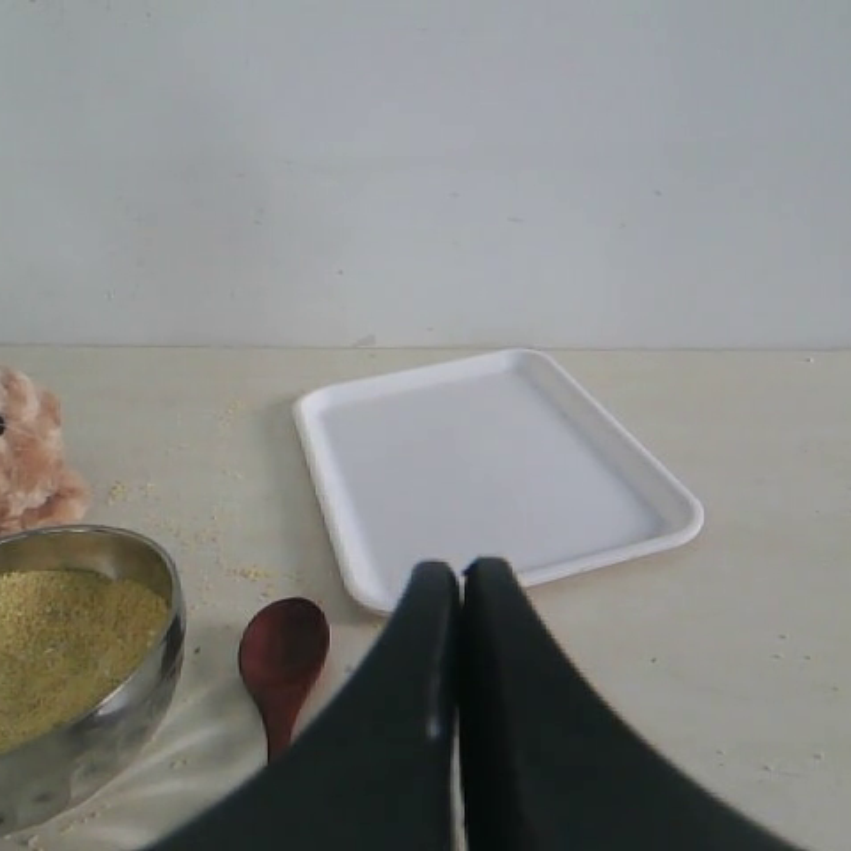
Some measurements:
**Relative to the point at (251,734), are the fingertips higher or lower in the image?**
higher

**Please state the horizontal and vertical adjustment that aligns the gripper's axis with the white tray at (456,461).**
left: 0.1 cm, then down: 16.5 cm

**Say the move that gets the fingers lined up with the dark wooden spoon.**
left: 8.0 cm, then down: 18.1 cm

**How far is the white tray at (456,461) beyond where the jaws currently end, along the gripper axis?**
40.1 cm

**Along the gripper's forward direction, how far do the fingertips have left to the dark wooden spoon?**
23.3 cm

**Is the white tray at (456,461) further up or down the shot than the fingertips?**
up

